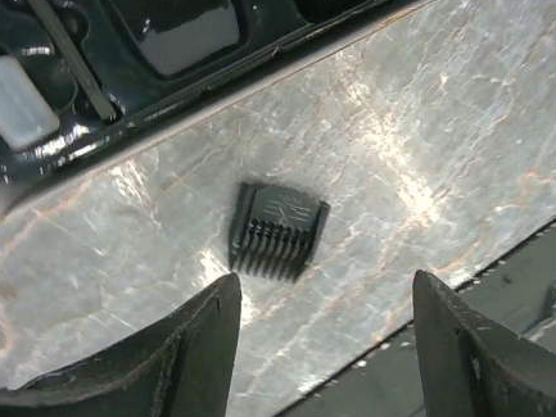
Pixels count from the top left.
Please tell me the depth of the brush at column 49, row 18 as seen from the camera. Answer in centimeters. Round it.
19 cm
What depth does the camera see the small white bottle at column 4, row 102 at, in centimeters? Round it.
20 cm
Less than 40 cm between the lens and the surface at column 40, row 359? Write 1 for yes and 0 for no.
1
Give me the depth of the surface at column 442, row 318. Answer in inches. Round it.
4 in
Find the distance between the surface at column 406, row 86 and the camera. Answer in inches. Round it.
11 in
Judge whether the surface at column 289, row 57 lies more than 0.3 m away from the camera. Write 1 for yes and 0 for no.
0
